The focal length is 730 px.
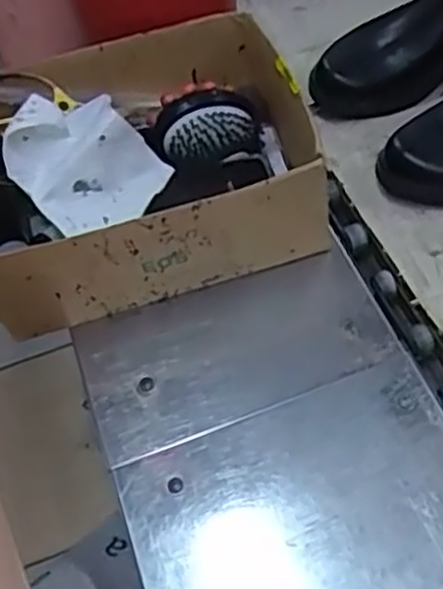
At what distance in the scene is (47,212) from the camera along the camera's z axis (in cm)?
53.4

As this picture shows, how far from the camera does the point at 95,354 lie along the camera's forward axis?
0.563 metres

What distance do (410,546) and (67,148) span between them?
0.370 meters

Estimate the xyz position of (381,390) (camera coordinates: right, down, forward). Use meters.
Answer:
(0.114, 0.068, 0.518)

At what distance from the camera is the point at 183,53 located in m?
0.630

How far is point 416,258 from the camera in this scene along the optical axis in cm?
61.0

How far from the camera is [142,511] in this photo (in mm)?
495

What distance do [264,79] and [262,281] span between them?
0.179 m

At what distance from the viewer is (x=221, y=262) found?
56.4 centimetres

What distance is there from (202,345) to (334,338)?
101mm

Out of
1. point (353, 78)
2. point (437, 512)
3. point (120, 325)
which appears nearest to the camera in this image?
point (437, 512)

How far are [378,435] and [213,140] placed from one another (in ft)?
0.874

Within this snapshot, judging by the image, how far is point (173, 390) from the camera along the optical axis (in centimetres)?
54.4

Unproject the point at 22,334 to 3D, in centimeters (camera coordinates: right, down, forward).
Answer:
(-15.3, 3.1, 57.2)

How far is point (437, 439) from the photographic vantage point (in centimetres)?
49.4

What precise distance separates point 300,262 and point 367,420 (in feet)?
0.487

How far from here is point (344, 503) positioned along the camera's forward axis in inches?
18.85

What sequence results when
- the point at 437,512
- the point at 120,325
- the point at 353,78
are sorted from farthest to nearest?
the point at 353,78
the point at 120,325
the point at 437,512

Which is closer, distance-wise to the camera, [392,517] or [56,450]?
[392,517]

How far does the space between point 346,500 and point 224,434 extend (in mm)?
96

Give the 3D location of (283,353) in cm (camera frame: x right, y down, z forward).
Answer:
(4.7, 4.4, 54.8)

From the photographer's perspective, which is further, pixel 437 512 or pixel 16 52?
pixel 16 52

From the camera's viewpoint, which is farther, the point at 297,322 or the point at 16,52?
the point at 16,52
